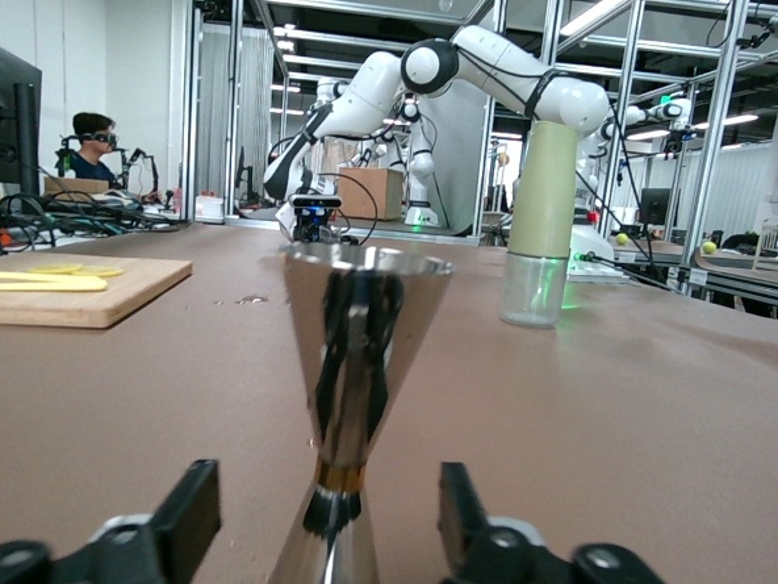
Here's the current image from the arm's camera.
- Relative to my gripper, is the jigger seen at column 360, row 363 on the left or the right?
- right
